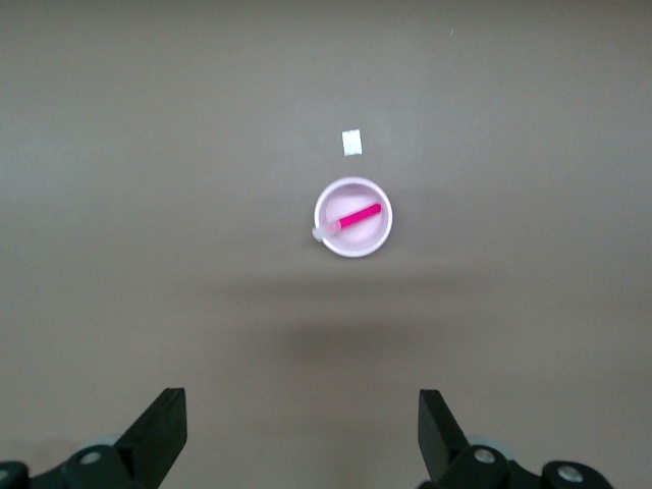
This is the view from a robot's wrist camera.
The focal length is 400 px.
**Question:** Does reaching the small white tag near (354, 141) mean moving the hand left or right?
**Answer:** right

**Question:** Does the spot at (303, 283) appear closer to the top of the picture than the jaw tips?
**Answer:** yes

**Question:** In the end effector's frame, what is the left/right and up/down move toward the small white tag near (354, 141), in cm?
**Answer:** 4.3 centimetres to the right, 17.4 centimetres up

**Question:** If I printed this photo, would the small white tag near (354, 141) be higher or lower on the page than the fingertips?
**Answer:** higher

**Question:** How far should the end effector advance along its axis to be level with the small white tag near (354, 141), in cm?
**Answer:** about 38.2 centimetres

